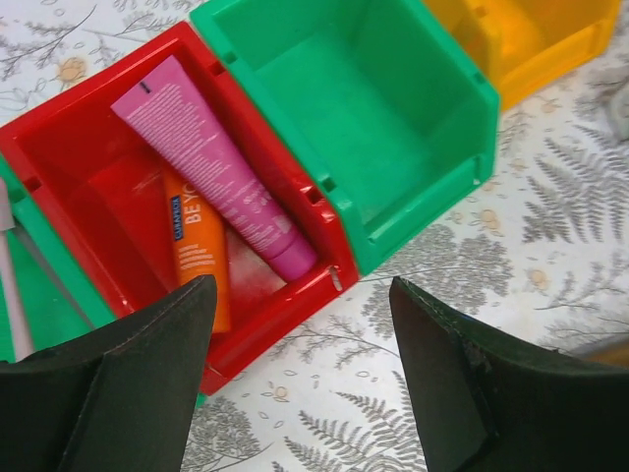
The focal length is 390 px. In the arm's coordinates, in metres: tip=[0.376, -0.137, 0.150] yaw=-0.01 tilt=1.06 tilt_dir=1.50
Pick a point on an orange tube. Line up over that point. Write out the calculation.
Orange tube: at (200, 241)
Spot straight below the gripper: (288, 294)
Error right in the picture ≈ -0.055 m
Error up in the picture ≈ 0.032 m
Picture right, in the arm's axes = (cos(yaw), sin(yaw)) = (cos(-0.01), sin(-0.01)) = (1.000, -0.010)
Picture up, in the arm's axes = (-sin(yaw), cos(yaw)) = (0.010, 1.000)
Move = error right * picture right + error up * picture up = -0.055 * (1.000, -0.010) + 0.032 * (0.010, 1.000) = (-0.055, 0.033) m
New position = tip + move = (0.376, -0.137) + (-0.055, 0.033) = (0.321, -0.104) m
Length of the move = sqrt((-0.055)^2 + 0.033^2) = 0.064 m
Lined up already (within 0.02 m)? 0.064 >= 0.02, so no
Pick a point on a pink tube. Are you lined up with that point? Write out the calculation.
Pink tube: at (164, 107)
Spot straight below the gripper: (288, 294)
Error right in the picture ≈ -0.074 m
Error up in the picture ≈ 0.104 m
Picture right, in the arm's axes = (cos(yaw), sin(yaw)) = (cos(-0.01), sin(-0.01)) = (1.000, -0.010)
Picture up, in the arm's axes = (-sin(yaw), cos(yaw)) = (0.010, 1.000)
Move = error right * picture right + error up * picture up = -0.074 * (1.000, -0.010) + 0.104 * (0.010, 1.000) = (-0.073, 0.105) m
New position = tip + move = (0.376, -0.137) + (-0.073, 0.105) = (0.303, -0.032) m
Length of the move = sqrt((-0.073)^2 + 0.105^2) = 0.128 m
Lined up (within 0.02 m)? 0.128 >= 0.02, so no
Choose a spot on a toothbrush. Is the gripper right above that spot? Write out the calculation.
Toothbrush: at (21, 333)
Spot straight below the gripper: (288, 294)
Error right in the picture ≈ -0.142 m
Error up in the picture ≈ -0.022 m
Picture right, in the arm's axes = (cos(yaw), sin(yaw)) = (cos(-0.01), sin(-0.01)) = (1.000, -0.010)
Picture up, in the arm's axes = (-sin(yaw), cos(yaw)) = (0.010, 1.000)
Move = error right * picture right + error up * picture up = -0.142 * (1.000, -0.010) + (-0.022) * (0.010, 1.000) = (-0.142, -0.021) m
New position = tip + move = (0.376, -0.137) + (-0.142, -0.021) = (0.234, -0.158) m
Length of the move = sqrt((-0.142)^2 + (-0.021)^2) = 0.144 m
Lined up (within 0.02 m)? 0.144 >= 0.02, so no
